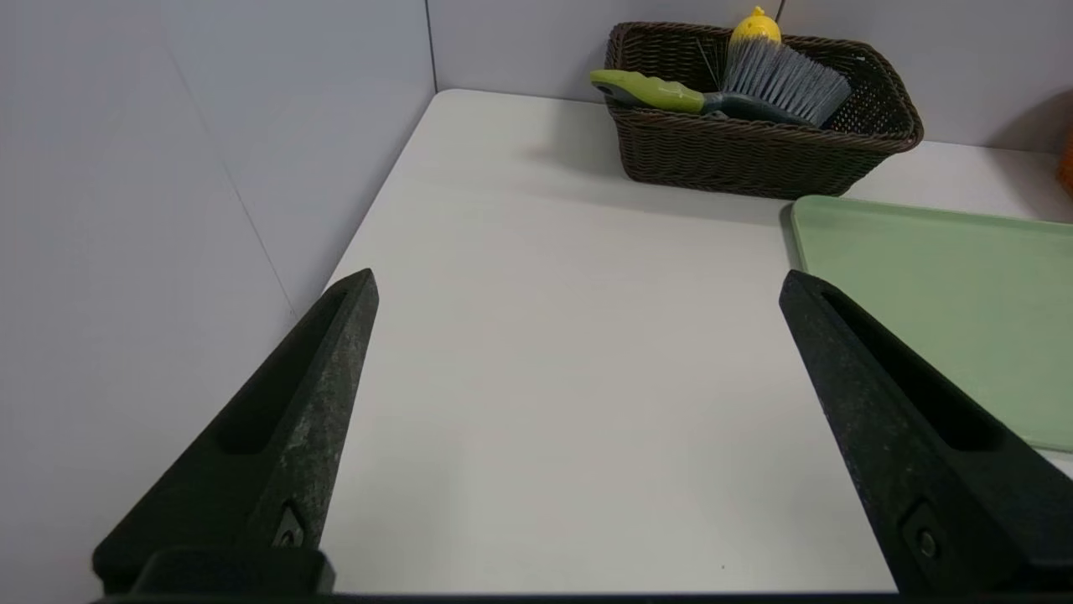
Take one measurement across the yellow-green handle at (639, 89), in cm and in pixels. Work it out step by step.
Actual size ≈ 10.6 cm
Edges: (592, 83), (704, 98)
Apparent size = √((704 − 592)² + (98 − 83)²) = 113 px
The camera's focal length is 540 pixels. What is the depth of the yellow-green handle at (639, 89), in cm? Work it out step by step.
Depth = focal length × actual size ÷ apparent size = 540 × 10.6 ÷ 113 = 50.7 cm
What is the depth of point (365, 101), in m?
0.526
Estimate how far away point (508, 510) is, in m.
0.356
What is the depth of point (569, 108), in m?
0.686
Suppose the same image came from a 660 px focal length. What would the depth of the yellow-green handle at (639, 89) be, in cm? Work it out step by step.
Depth = focal length × actual size ÷ apparent size = 660 × 10.6 ÷ 113 = 61.9 cm
